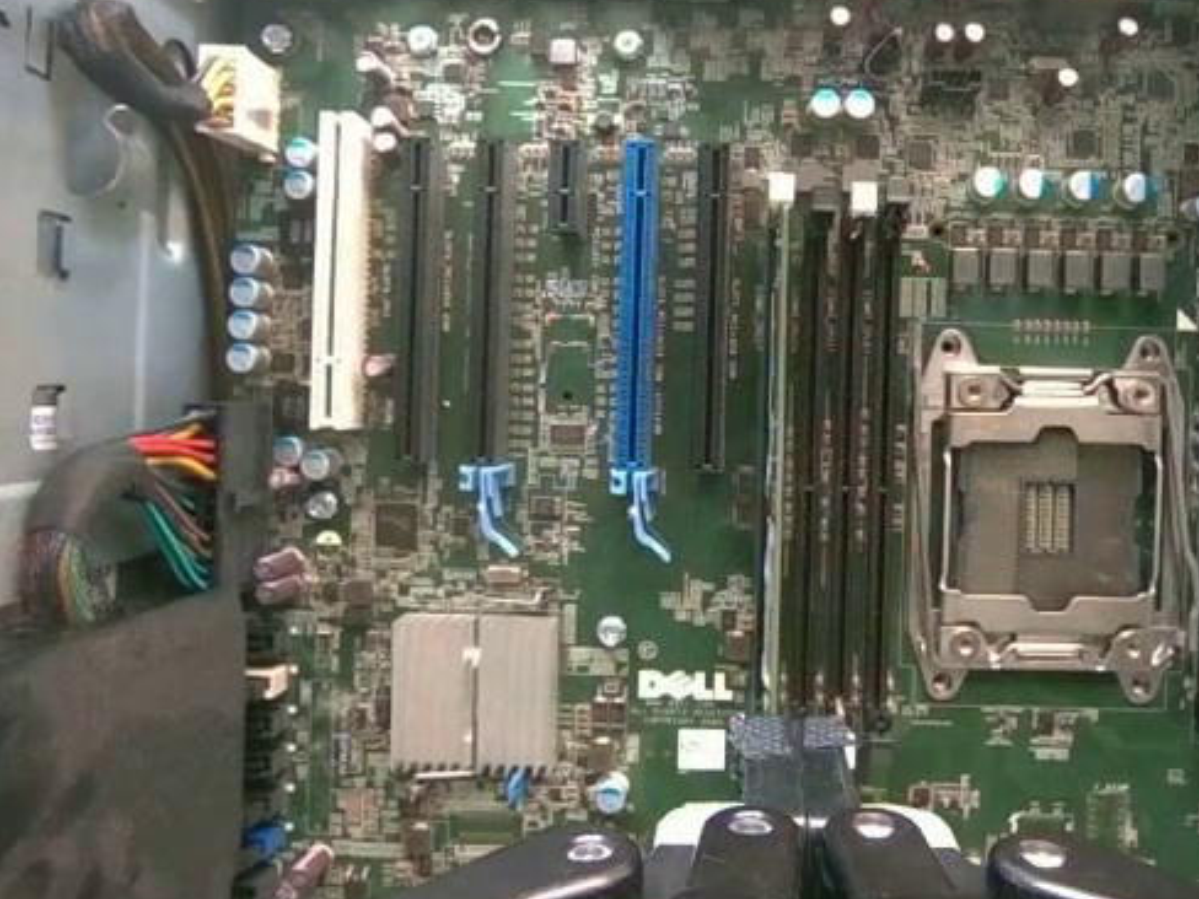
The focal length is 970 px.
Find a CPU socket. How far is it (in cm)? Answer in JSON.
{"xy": [1047, 480], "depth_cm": 27.1}
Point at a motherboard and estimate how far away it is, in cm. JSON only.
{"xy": [839, 350], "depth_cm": 27.2}
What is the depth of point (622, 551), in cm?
27.4
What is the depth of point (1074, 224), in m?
0.274
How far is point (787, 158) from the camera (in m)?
0.275
